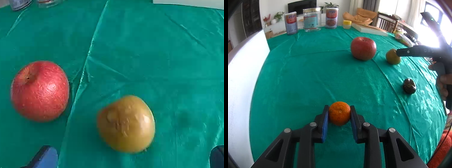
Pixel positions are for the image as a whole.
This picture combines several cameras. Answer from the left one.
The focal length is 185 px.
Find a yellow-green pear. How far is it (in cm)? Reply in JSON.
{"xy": [126, 124], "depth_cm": 14.7}
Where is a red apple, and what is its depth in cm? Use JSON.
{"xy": [39, 90], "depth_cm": 16.0}
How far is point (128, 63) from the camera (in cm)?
24.1
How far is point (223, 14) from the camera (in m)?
0.308
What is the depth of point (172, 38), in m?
0.267
